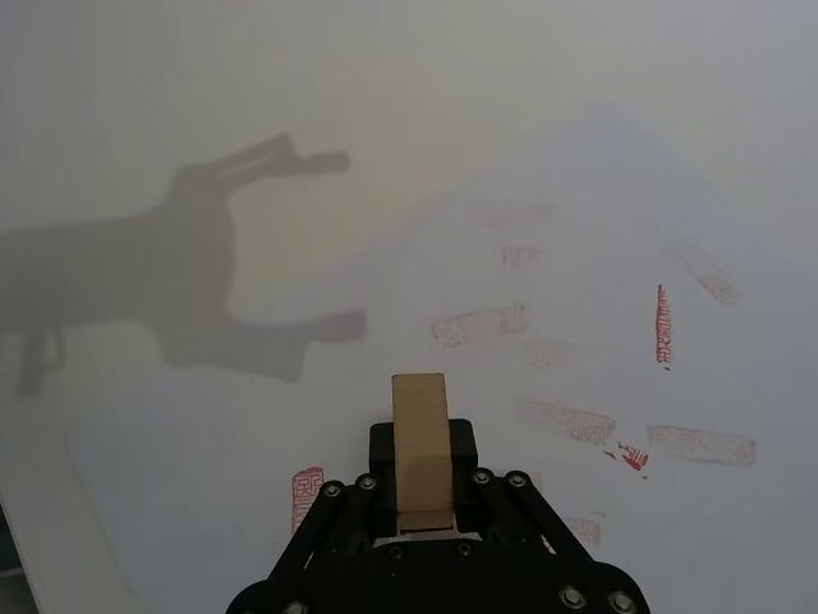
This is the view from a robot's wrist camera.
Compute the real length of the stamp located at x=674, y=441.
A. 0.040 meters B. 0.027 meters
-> A. 0.040 meters
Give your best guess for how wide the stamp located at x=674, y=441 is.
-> 0.012 meters
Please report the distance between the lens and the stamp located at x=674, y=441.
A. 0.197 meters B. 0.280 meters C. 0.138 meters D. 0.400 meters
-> A. 0.197 meters
